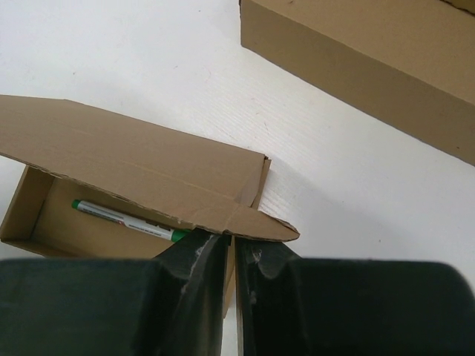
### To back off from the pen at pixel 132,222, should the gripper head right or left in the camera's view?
Right.

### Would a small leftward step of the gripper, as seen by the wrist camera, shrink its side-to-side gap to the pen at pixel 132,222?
Yes.

